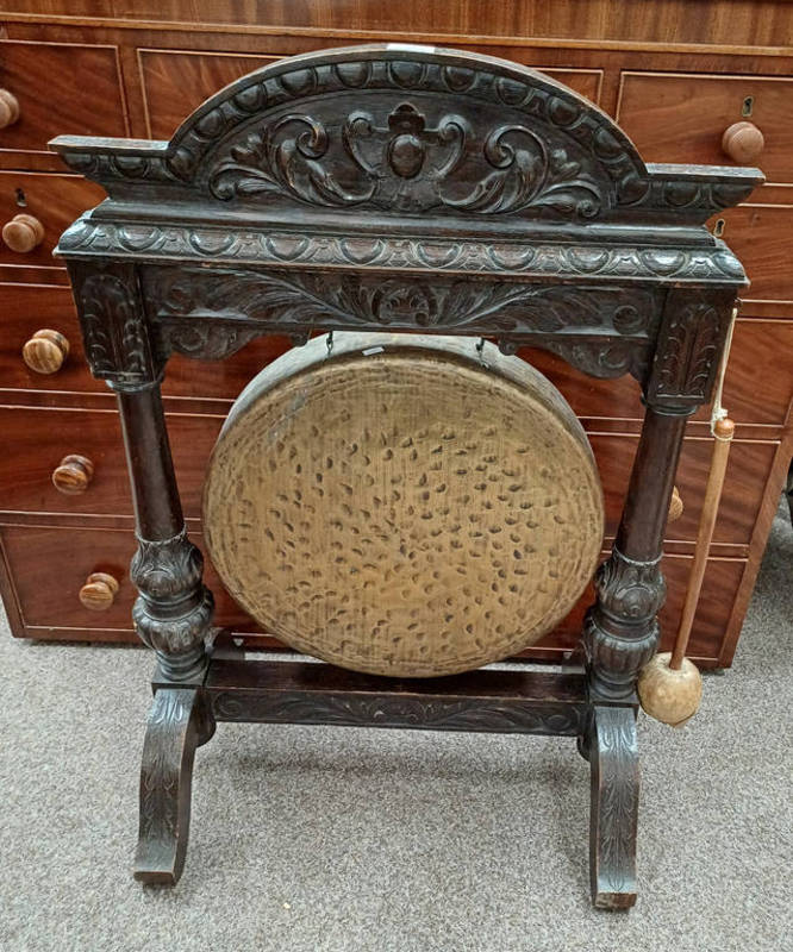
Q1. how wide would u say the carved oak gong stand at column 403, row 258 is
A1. That'd be about 73 centimetres.

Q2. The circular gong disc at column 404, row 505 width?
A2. Around 48 centimetres across.

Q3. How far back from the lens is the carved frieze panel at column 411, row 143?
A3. It's about 133 centimetres away.

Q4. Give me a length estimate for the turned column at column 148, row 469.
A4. 51 centimetres or so.

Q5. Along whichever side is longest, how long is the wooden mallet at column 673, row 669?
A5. Best guess, 53 centimetres.

